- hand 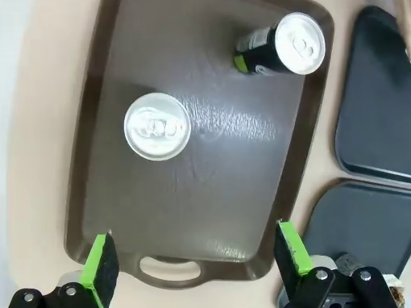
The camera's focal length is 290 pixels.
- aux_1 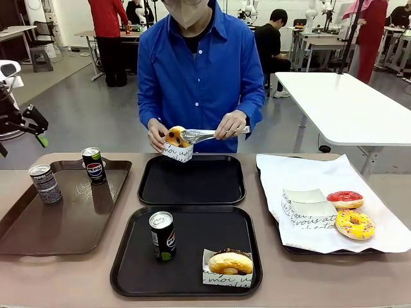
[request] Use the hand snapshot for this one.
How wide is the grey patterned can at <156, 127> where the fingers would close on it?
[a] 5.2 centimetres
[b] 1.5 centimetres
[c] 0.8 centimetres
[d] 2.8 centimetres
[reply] a
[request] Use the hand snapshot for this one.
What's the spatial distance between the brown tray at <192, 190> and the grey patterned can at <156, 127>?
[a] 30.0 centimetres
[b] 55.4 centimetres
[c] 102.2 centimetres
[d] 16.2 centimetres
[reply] d
